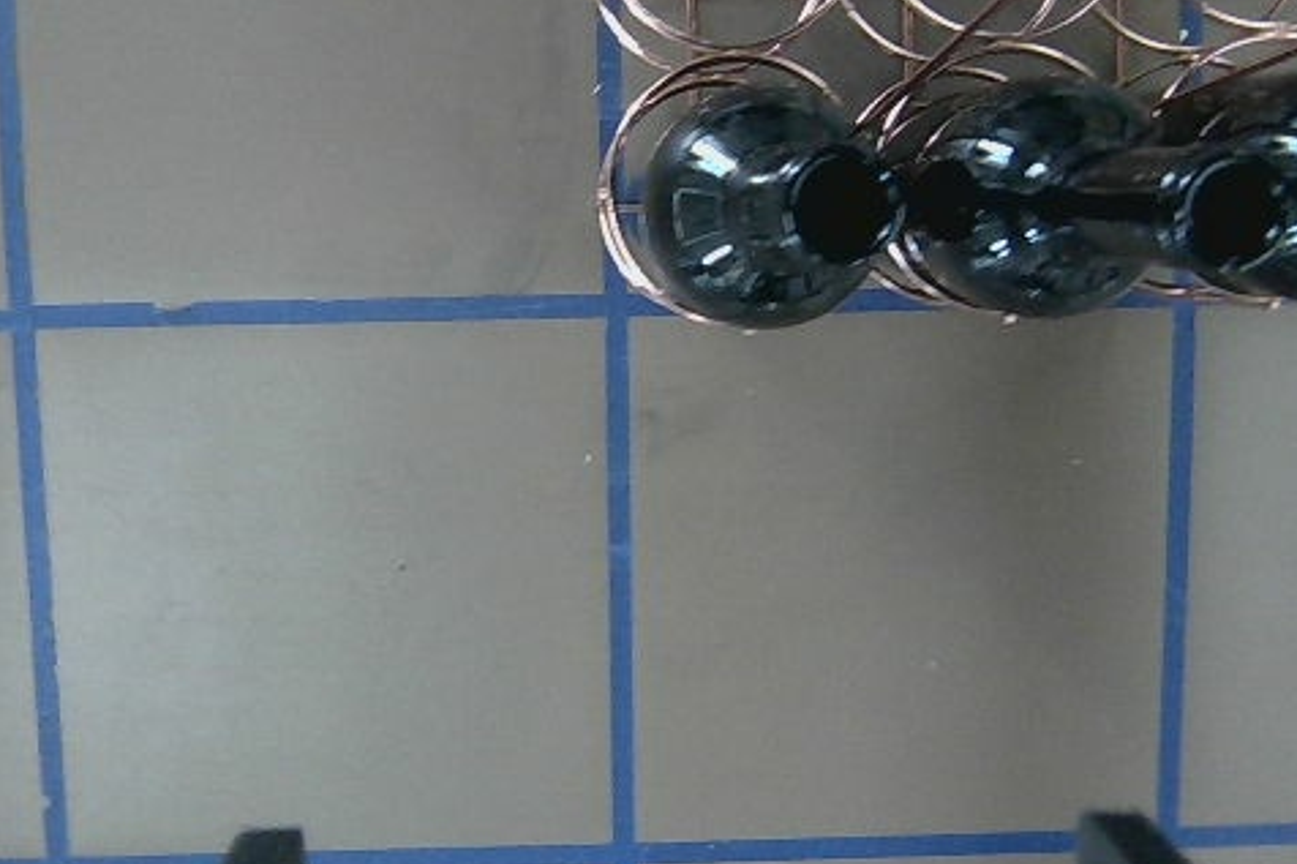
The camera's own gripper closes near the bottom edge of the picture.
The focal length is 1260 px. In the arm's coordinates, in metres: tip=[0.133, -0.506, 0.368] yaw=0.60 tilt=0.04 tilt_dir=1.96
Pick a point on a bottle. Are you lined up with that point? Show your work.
Bottle: pixel (775, 205)
Where the gripper would land: (615, 470)
Offset right in the image: about 0.029 m
Offset up in the image: about 0.090 m
Image right, in the arm's axes = (cos(yaw), sin(yaw)) = (cos(0.60), sin(0.60)) = (0.825, 0.565)
Image up, in the arm's axes = (-sin(yaw), cos(yaw)) = (-0.565, 0.825)
Move = offset right * image right + offset up * image up = 0.029 * (0.825, 0.565) + 0.090 * (-0.565, 0.825) = (-0.027, 0.091) m
Goal = tip + move = (0.133, -0.506) + (-0.027, 0.091) = (0.106, -0.415) m
Length of the move = sqrt((-0.027)^2 + 0.091^2) = 0.095 m
Lined up (within 0.02 m)? 0.095 >= 0.02, so no
